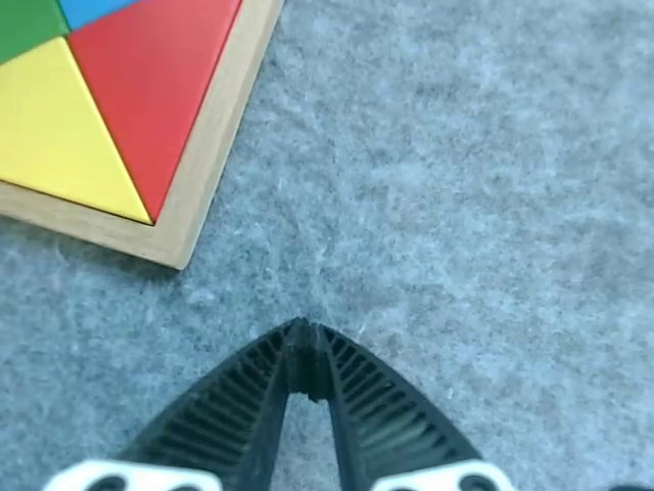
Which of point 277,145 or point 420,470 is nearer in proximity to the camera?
point 420,470

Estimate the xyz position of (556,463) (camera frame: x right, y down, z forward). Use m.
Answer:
(0.060, 0.060, 0.128)

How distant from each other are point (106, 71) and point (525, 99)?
0.130m

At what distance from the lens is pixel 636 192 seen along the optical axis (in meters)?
0.140

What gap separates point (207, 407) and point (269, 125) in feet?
0.294

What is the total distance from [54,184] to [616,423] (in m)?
0.174

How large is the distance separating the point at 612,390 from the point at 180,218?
13.3 centimetres

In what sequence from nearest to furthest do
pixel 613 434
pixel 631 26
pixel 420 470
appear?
pixel 420 470 → pixel 613 434 → pixel 631 26

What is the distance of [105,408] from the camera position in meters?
0.131

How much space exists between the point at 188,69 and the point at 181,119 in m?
0.016

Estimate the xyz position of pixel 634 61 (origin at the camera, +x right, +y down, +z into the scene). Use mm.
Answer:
(95, -59, 148)

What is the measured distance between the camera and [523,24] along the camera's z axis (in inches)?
5.97

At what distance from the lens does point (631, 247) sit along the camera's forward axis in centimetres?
13.8

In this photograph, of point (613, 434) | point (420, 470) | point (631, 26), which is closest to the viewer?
point (420, 470)

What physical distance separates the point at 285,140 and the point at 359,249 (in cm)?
4.2

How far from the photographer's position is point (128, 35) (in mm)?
142

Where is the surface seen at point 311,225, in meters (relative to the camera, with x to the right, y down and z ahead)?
(-0.008, -0.006, 0.140)

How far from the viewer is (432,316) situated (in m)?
0.135

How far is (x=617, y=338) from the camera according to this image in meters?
0.134

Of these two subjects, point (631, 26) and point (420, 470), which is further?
point (631, 26)

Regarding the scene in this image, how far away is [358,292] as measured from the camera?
137mm

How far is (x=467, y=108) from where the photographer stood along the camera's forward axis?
0.146m
